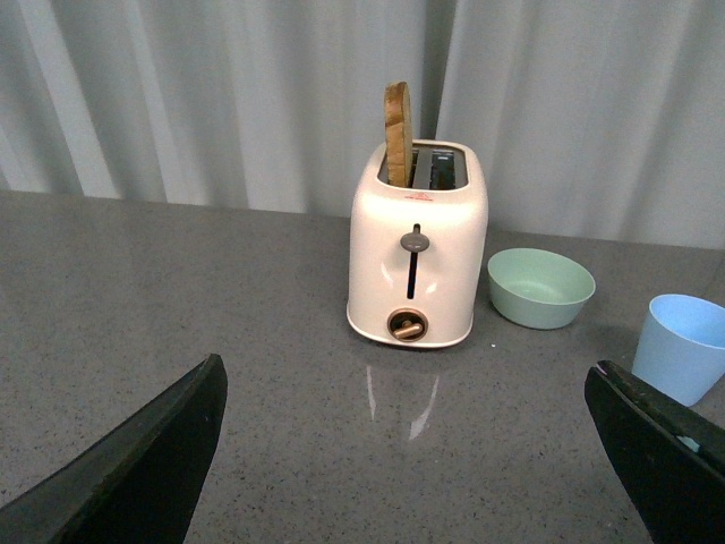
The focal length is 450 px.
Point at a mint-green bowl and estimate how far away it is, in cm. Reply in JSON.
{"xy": [539, 288], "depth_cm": 56.7}
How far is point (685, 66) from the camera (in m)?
0.566
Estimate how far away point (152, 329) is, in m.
0.489
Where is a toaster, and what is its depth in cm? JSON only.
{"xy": [416, 235], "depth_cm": 37.0}
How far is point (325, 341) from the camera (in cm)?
47.6
